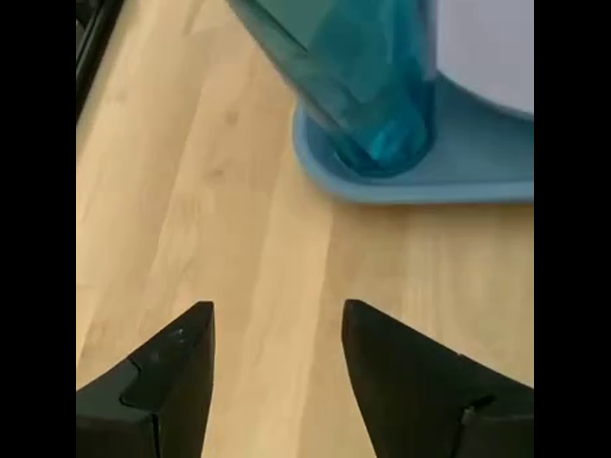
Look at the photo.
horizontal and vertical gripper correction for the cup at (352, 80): Right by 4 cm, then up by 6 cm.
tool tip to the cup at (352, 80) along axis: 10 cm.
